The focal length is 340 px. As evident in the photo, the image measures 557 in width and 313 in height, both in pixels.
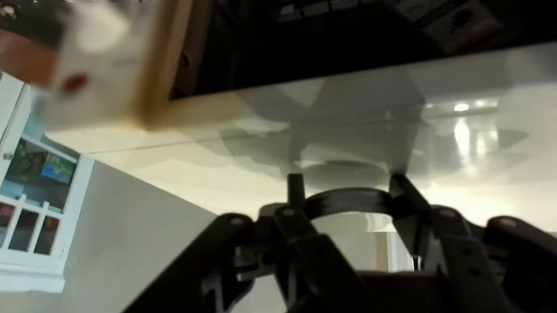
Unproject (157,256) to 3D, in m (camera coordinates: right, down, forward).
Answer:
(-0.548, 0.450, 1.553)

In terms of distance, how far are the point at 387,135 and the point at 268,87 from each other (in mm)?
48

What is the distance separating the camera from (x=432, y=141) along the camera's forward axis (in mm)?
129

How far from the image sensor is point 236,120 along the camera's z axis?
5.07 inches

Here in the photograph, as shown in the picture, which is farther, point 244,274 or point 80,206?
point 80,206

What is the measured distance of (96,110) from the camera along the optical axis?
14.3 cm

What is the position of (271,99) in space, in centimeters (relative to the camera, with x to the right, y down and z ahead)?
(-0.3, -2.1, 12.5)

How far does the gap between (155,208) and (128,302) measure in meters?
0.420

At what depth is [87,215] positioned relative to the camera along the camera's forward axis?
1698mm

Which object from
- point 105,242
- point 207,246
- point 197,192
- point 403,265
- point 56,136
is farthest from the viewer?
point 105,242

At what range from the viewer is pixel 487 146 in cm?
13.0

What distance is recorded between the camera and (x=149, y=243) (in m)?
1.585

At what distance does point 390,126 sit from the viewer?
12.2 centimetres

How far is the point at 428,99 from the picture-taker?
0.110 metres

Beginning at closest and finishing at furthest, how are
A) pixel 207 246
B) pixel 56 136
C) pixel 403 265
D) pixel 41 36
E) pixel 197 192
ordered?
pixel 207 246 → pixel 56 136 → pixel 197 192 → pixel 41 36 → pixel 403 265

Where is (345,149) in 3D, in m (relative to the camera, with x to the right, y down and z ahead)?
(0.027, -0.003, 0.141)

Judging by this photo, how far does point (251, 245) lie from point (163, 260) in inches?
62.00

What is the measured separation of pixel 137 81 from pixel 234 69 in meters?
0.069

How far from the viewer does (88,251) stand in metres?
1.623

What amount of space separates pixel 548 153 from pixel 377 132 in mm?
69

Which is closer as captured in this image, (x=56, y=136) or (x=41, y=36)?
(x=56, y=136)

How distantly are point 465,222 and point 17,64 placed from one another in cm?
52.7

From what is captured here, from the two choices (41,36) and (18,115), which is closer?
(41,36)
